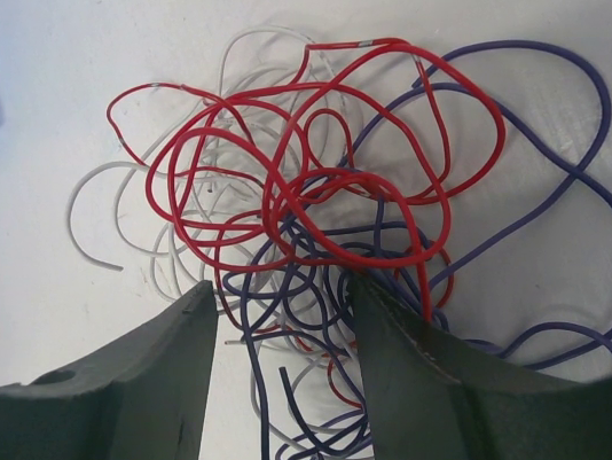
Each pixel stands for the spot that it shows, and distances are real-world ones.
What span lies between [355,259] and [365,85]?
0.181 ft

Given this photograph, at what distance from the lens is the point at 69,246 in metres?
0.278

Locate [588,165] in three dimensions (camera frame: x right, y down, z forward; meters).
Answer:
(0.068, -0.015, 0.110)

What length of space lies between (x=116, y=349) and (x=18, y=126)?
27.4cm

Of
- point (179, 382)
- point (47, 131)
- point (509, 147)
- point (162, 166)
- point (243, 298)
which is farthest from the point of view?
point (47, 131)

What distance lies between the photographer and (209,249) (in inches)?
7.34

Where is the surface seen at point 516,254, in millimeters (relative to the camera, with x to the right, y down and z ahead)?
(57, 7, 123)

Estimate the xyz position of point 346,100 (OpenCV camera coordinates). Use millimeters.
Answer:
(13, -42, 146)

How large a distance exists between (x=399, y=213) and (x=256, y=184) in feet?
0.193

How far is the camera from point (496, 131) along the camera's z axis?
12.1 centimetres

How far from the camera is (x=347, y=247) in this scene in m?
0.150

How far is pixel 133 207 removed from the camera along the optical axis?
0.747ft

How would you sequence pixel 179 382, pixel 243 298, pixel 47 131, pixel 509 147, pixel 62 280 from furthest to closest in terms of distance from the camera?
pixel 62 280, pixel 47 131, pixel 243 298, pixel 509 147, pixel 179 382

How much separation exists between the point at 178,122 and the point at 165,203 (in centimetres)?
3.9

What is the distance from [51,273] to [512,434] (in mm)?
321

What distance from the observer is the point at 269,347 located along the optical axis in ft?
0.592

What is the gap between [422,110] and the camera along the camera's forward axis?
0.132 meters

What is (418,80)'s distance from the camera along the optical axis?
13.0 centimetres

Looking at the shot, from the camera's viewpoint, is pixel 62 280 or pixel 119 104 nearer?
pixel 119 104

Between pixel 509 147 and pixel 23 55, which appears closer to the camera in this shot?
pixel 509 147

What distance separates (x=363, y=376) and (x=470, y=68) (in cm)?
9.1

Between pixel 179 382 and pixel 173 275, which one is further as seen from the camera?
pixel 173 275

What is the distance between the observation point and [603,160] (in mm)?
108
